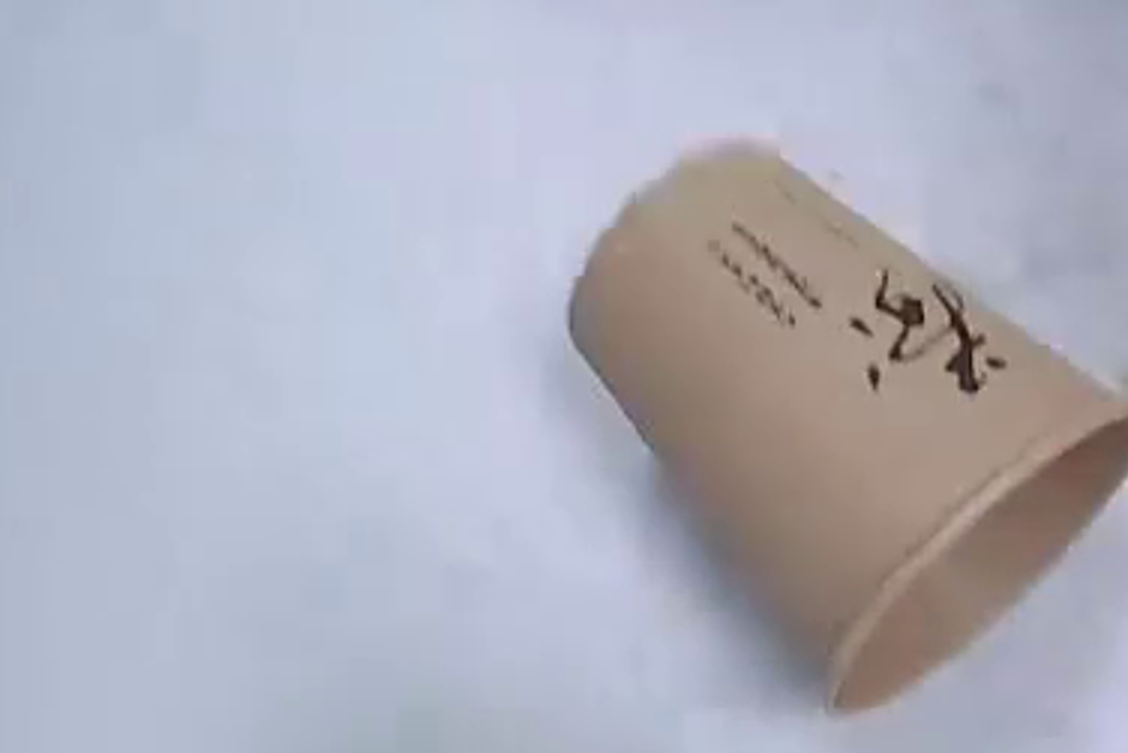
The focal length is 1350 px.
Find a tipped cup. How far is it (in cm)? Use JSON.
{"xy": [850, 430], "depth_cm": 21.0}
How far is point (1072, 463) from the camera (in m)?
0.24
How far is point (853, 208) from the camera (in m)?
0.27
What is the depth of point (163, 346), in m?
0.36
